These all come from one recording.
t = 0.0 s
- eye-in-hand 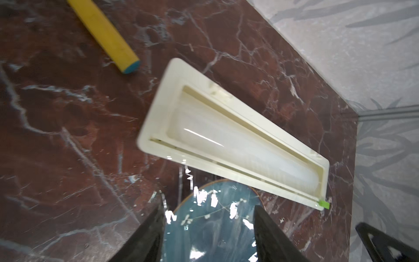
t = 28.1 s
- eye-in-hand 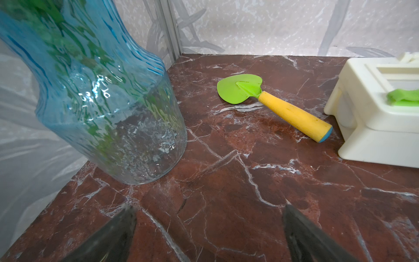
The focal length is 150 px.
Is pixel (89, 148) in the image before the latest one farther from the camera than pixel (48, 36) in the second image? yes
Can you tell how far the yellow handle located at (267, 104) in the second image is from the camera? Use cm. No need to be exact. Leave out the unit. 22
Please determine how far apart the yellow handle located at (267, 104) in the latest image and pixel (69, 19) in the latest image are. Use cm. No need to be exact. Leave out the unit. 23
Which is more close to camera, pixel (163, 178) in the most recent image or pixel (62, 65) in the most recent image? pixel (62, 65) in the most recent image
